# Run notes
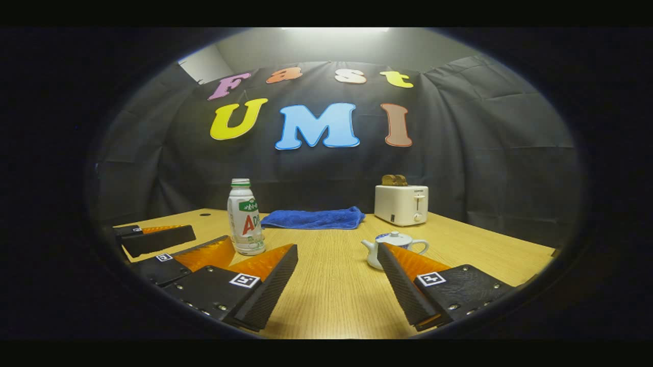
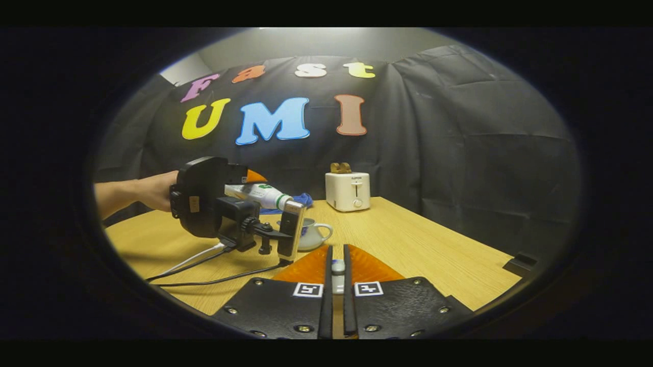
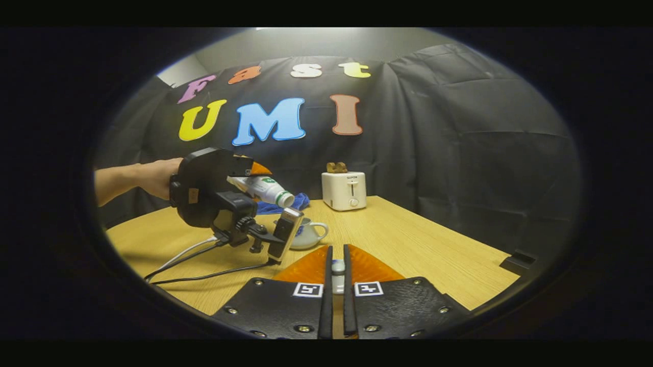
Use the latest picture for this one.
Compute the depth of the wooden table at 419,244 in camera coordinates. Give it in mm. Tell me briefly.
The wooden table at 419,244 sits 266 mm from the camera.
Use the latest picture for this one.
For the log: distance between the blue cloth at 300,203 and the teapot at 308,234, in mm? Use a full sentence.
Measured in 3D, the distance from the blue cloth at 300,203 to the teapot at 308,234 is 320 mm.
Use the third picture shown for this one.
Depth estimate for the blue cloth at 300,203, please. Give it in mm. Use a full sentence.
The image puts the blue cloth at 300,203 at a depth of 614 mm.
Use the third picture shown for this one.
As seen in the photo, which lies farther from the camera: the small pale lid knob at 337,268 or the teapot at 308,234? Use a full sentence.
Comparing how far the small pale lid knob at 337,268 and the teapot at 308,234 are from the camera, the farther is the teapot.
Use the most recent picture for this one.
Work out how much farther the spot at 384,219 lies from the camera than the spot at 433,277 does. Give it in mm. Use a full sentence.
The depth of the spot at 384,219 exceeds that of the spot at 433,277 by 275 mm.
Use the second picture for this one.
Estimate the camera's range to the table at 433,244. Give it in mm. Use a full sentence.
Relative to the camera, the table at 433,244 sits at a depth of 256 mm.
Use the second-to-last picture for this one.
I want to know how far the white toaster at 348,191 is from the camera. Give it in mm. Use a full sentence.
The range from the camera to the white toaster at 348,191 is 534 mm.
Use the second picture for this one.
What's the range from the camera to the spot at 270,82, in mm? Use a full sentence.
The camera sees the spot at 270,82 at a depth of 636 mm.
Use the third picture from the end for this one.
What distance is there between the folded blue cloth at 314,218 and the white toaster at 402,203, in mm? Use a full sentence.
A straight line from the folded blue cloth at 314,218 to the white toaster at 402,203 would be 279 mm long.
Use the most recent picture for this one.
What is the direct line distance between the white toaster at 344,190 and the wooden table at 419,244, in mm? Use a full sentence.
The straight-line distance between the white toaster at 344,190 and the wooden table at 419,244 is 323 mm.
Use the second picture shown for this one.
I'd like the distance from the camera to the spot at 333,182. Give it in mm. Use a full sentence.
The estimated depth of the spot at 333,182 from the camera is 580 mm.
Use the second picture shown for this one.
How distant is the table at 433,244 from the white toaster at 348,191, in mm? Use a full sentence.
The straight-line distance between the white toaster at 348,191 and the table at 433,244 is 332 mm.
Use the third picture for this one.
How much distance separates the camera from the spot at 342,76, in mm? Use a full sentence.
The camera is separated from the spot at 342,76 by 669 mm.
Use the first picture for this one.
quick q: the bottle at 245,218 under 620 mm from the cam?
Yes
